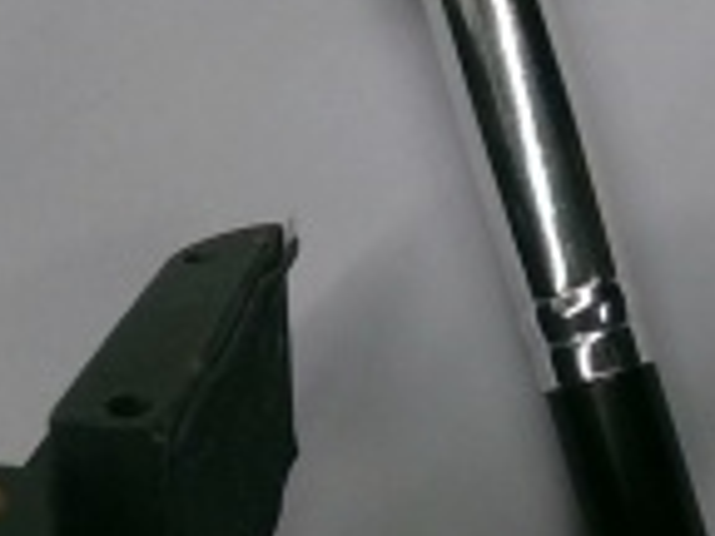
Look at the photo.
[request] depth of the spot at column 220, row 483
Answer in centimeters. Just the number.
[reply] 7.7
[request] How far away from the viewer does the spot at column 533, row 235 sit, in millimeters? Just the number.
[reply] 109
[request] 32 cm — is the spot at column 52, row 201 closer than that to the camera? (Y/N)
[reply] Y
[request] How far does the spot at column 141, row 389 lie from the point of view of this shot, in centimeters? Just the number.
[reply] 7.2
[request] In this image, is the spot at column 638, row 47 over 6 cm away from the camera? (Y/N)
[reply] Y
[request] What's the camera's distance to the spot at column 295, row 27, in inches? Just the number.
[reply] 5.0
